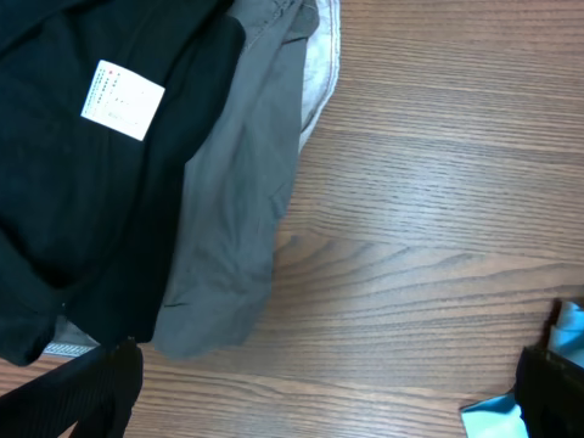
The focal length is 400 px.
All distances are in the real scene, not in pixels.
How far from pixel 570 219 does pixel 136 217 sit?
1.070 ft

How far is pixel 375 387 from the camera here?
0.328 metres

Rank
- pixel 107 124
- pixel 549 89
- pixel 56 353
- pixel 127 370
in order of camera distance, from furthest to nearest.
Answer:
pixel 549 89 → pixel 56 353 → pixel 107 124 → pixel 127 370

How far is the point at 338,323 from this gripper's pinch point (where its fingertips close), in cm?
24.2

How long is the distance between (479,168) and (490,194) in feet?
0.076

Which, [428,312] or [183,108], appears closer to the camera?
[183,108]

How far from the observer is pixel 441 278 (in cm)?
31.9

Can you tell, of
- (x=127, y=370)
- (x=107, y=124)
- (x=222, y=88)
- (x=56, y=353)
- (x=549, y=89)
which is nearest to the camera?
(x=127, y=370)

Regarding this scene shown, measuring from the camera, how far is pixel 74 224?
0.197 metres

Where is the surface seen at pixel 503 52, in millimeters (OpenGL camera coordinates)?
(174, 137, -309)

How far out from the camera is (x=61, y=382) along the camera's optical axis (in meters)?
0.074

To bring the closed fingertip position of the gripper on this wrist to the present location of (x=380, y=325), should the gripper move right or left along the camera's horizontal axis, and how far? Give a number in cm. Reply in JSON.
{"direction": "right", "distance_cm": 6.6}

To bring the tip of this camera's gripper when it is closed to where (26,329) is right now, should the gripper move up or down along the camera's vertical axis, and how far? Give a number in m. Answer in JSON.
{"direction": "down", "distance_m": 0.020}

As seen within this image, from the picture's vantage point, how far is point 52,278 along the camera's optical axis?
200 mm

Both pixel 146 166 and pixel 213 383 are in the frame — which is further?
pixel 213 383

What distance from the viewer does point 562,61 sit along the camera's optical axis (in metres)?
0.304

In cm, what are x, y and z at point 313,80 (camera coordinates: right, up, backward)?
(1.7, 10.5, -29.9)

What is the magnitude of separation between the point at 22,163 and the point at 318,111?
180 mm

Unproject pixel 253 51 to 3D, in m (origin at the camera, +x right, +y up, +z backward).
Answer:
(-0.021, 0.093, -0.222)

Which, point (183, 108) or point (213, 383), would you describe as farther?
point (213, 383)

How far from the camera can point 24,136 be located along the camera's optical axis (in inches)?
7.86

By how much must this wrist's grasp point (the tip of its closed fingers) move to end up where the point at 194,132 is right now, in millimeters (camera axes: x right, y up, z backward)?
(-57, 78, -110)

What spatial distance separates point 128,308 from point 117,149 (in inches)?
3.20

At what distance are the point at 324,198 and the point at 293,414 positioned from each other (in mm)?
184

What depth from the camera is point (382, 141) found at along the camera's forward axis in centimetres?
32.0

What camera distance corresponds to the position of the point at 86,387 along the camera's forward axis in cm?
8.0

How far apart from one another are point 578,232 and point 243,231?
27.5 cm
